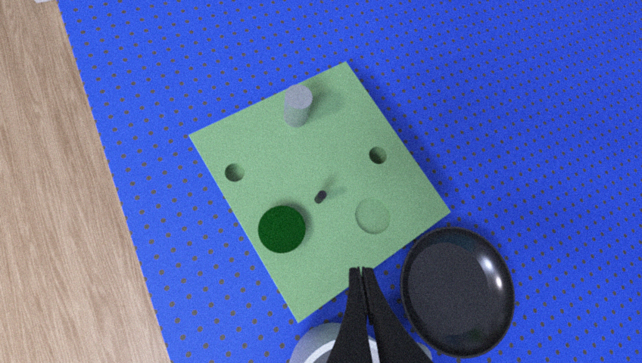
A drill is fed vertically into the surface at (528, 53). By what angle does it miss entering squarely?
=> around 0 degrees
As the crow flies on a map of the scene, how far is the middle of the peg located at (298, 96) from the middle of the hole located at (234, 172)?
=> around 8.0 cm
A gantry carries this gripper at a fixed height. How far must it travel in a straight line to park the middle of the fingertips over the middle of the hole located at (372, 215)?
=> around 7.0 cm
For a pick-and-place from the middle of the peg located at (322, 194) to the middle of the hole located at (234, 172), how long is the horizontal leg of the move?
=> around 7.9 cm
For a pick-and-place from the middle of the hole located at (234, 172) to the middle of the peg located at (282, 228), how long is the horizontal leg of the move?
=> around 6.7 cm
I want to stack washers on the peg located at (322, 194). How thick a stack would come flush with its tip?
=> around 2.2 cm
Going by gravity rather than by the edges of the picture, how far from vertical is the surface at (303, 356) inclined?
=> around 0 degrees
